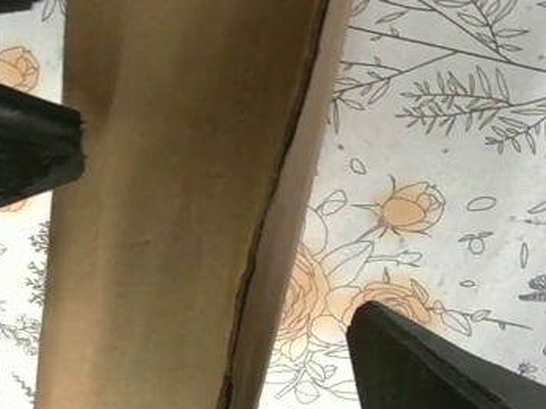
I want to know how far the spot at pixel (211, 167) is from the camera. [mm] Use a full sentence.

From the viewpoint of this photo, the spot at pixel (211, 167) is 131 millimetres away.

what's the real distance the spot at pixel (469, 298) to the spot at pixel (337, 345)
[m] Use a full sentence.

The real-world distance between the spot at pixel (469, 298) and the spot at pixel (337, 345) is approximately 0.047 metres.

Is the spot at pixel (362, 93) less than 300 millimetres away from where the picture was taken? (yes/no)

yes

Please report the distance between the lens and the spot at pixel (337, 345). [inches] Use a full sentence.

The camera is separated from the spot at pixel (337, 345) by 9.6 inches.

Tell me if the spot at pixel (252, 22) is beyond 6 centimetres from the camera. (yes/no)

yes

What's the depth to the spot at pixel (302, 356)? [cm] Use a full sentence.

The distance from the camera to the spot at pixel (302, 356) is 24.8 centimetres.

